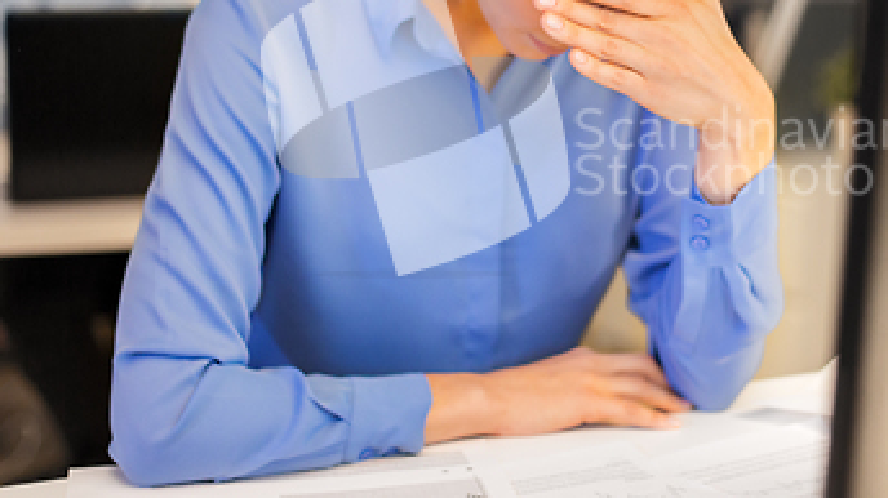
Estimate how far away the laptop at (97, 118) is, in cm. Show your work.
Edges: (97, 12), (97, 197)
True size ≈ 29.7 cm
Size in the image = 197 - 12 = 185 px
Focal length ≈ 1130 px
Depth = focal length * true size / size in the image = 1130 * 29.7 / 185 = 181.4 cm
